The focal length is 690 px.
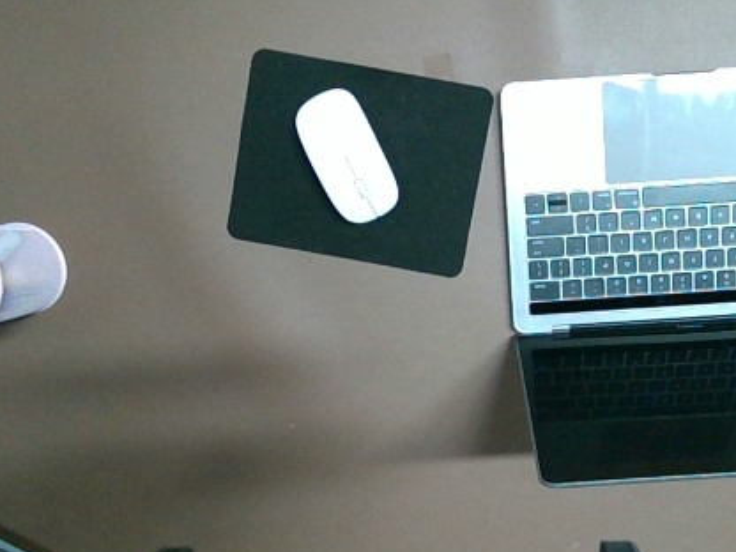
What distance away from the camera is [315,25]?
592 millimetres

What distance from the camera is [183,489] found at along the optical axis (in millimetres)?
648

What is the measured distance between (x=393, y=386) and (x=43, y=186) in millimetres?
356

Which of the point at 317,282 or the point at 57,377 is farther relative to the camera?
the point at 57,377

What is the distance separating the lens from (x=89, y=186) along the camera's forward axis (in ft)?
2.078

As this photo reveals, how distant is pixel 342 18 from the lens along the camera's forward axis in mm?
588

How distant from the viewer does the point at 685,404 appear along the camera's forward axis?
0.456m

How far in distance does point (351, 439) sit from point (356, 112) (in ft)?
0.942

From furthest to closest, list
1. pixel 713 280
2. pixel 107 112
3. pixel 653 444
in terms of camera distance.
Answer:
1. pixel 107 112
2. pixel 713 280
3. pixel 653 444

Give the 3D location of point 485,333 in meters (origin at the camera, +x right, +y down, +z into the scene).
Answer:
(0.104, 0.051, 0.596)

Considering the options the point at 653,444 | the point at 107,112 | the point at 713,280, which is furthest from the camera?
the point at 107,112

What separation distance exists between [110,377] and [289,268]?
19.5 centimetres

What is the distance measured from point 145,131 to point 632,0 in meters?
0.428

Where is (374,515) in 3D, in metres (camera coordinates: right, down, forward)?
(0.006, 0.221, 0.625)

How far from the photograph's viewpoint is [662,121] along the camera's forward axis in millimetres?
551

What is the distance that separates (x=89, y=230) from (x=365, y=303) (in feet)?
0.831

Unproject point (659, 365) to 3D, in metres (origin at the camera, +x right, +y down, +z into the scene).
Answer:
(0.227, 0.070, 0.511)

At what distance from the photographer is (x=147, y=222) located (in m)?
0.629

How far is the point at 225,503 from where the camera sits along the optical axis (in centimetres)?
64.4

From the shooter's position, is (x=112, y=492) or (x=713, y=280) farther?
(x=112, y=492)

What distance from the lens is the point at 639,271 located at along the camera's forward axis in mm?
567

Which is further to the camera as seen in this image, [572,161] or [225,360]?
[225,360]

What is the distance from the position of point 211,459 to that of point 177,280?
16.6cm
